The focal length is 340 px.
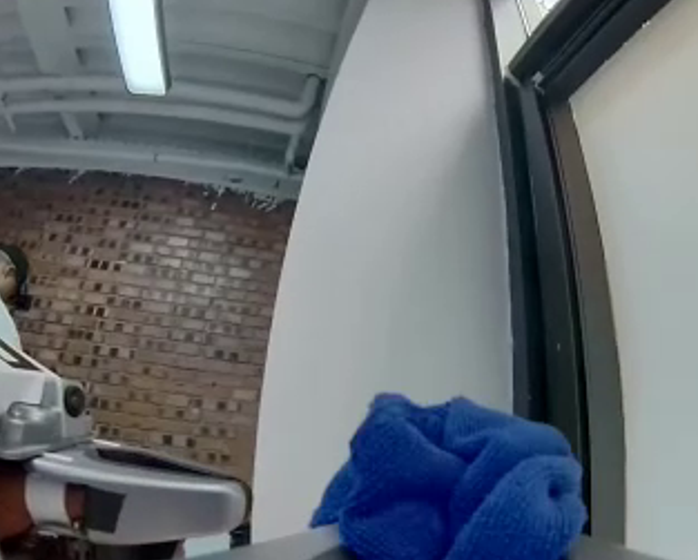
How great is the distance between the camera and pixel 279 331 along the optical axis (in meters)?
0.35

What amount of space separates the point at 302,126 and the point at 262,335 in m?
1.08

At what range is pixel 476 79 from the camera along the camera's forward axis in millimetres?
610

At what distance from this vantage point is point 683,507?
162mm

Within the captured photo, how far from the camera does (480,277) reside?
41.3cm

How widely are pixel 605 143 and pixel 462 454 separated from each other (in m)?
0.53

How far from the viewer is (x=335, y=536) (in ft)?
0.26

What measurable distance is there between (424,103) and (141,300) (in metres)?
1.67

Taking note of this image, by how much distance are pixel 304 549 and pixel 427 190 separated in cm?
44.5

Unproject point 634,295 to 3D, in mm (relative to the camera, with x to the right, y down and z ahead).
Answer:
(322, 3, 300)

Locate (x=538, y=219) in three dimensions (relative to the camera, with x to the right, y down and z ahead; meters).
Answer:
(0.242, -0.089, 0.402)

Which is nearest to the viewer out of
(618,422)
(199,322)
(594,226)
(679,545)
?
(679,545)

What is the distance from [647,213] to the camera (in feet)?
1.00

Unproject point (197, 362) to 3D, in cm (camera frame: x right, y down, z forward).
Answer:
(-74.6, 36.9, 162.0)

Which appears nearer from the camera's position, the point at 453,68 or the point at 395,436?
the point at 395,436

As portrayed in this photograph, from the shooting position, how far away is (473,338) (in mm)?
376

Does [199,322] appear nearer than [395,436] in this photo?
No

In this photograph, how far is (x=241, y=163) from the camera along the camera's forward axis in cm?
194.9

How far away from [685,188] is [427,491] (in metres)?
0.42

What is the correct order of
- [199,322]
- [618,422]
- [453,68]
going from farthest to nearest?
1. [199,322]
2. [453,68]
3. [618,422]

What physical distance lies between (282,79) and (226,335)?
137.2 centimetres

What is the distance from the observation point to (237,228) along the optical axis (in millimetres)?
1937

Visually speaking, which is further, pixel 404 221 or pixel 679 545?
pixel 404 221
